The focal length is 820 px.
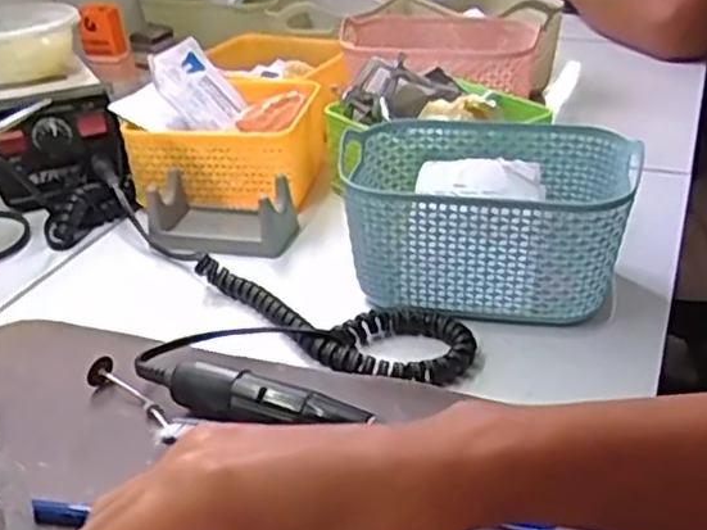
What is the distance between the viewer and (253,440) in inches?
10.07

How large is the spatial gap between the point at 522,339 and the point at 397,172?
0.501ft

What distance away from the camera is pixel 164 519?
233 mm

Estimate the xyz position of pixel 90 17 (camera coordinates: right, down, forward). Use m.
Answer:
(-0.247, -0.227, 0.828)

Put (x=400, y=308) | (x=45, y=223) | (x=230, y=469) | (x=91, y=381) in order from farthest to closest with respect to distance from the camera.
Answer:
(x=45, y=223) > (x=400, y=308) > (x=91, y=381) > (x=230, y=469)

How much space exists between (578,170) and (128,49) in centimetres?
49.9

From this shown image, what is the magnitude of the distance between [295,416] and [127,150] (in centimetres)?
32.1

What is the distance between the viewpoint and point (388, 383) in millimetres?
421

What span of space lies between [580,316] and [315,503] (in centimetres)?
28.8

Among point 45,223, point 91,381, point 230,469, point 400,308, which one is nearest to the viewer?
point 230,469

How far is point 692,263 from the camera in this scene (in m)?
1.115

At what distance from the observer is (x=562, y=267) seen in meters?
0.461

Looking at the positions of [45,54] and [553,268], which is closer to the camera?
[553,268]

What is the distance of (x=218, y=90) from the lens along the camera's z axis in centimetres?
70.7

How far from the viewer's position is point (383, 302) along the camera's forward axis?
506 millimetres

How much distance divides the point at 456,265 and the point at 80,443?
0.741ft

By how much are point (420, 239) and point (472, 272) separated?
3.6cm

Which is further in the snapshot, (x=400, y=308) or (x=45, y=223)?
(x=45, y=223)

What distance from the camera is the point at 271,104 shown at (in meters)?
0.658

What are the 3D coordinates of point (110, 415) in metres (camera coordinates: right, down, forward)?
(-0.127, 0.079, 0.425)

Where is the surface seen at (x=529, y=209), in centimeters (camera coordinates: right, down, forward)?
(9.3, -2.7, 44.5)

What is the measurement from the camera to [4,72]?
26.29 inches
